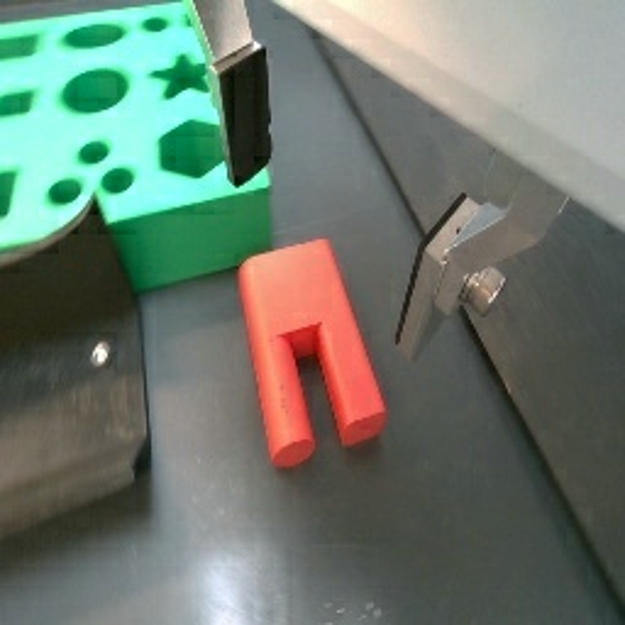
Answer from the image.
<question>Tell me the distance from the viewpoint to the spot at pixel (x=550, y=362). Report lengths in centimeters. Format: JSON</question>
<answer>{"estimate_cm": 20.9}</answer>
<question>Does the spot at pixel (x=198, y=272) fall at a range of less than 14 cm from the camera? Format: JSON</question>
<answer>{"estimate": false}</answer>
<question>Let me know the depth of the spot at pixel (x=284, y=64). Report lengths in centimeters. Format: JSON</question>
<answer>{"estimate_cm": 41.2}</answer>
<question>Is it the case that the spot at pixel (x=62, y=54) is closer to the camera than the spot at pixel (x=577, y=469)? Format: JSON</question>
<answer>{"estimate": false}</answer>
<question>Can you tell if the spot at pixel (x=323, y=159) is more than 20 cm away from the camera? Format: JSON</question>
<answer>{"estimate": true}</answer>
